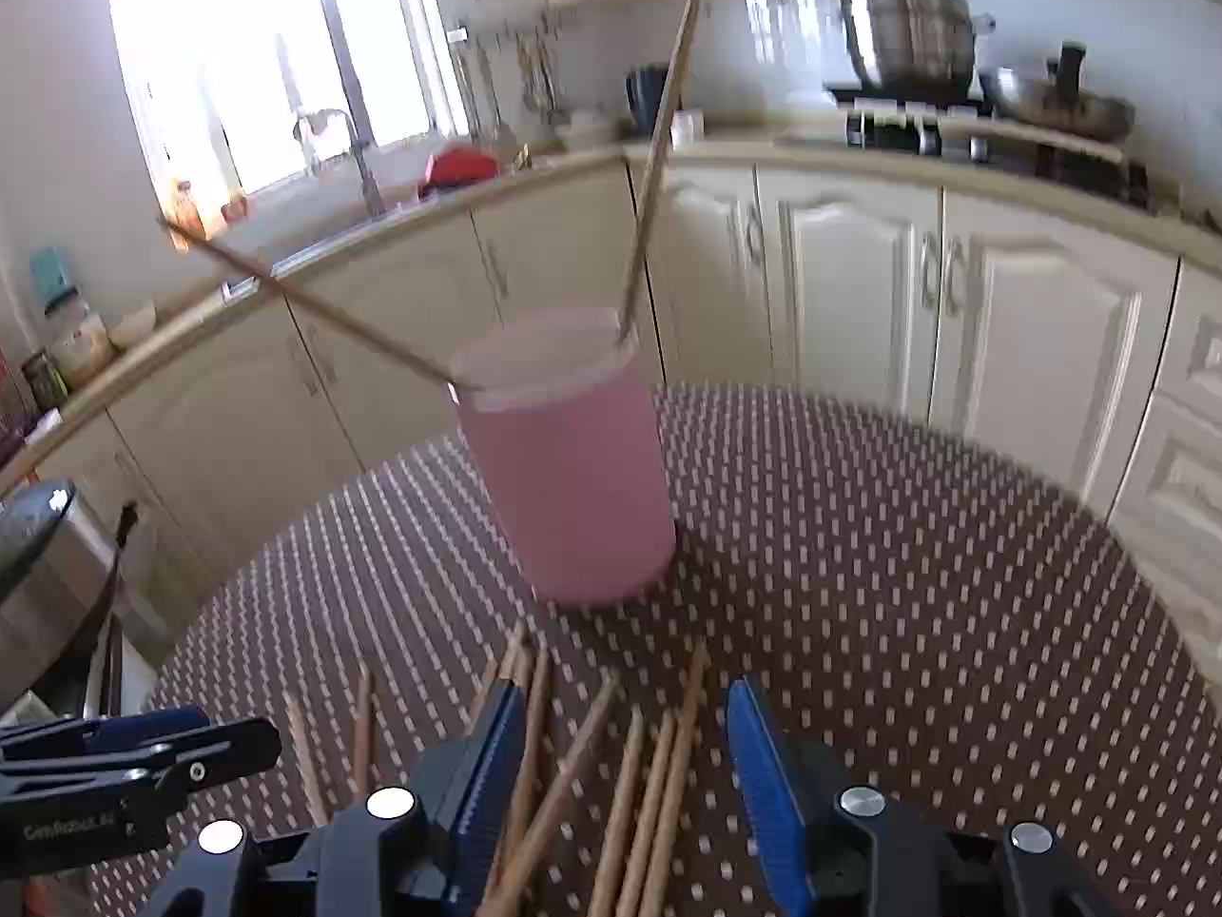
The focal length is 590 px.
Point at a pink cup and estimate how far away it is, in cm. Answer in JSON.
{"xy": [556, 419], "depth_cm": 20.3}
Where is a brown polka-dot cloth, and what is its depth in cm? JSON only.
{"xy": [926, 607], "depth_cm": 22.9}
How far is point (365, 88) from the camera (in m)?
1.243
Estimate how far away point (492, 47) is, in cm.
130.0
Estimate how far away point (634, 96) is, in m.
1.379
